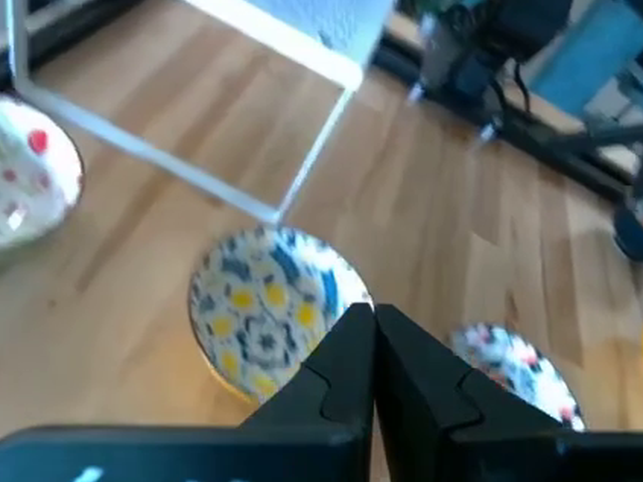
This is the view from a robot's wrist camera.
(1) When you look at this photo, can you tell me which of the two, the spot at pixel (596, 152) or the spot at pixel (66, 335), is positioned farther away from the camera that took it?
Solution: The spot at pixel (596, 152)
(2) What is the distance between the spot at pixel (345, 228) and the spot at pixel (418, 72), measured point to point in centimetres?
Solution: ~29.9 cm
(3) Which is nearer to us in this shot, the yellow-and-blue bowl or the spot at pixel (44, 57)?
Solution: The yellow-and-blue bowl
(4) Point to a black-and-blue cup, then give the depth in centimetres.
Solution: Not found
